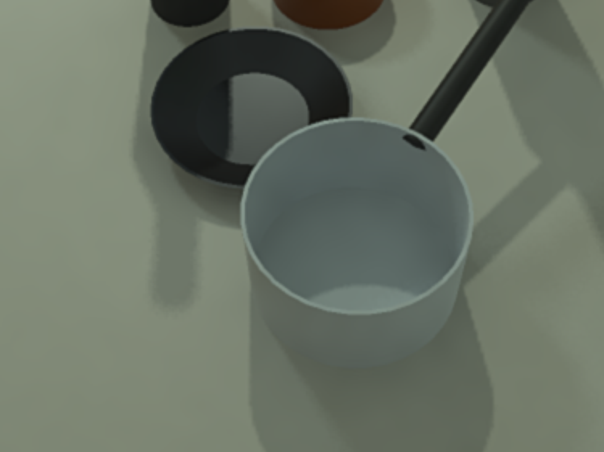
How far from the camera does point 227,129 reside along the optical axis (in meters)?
1.055

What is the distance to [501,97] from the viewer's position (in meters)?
1.074

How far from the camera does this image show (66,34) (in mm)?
1119

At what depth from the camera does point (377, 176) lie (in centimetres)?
100.4

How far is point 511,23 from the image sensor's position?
97.2cm

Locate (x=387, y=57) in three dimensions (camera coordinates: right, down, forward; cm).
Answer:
(7.6, -15.1, 109.9)

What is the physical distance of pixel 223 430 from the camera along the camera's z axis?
3.011 feet

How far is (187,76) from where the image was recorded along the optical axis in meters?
1.073

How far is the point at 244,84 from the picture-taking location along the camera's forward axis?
108.0 centimetres

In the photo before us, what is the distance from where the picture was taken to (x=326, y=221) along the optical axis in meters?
1.006
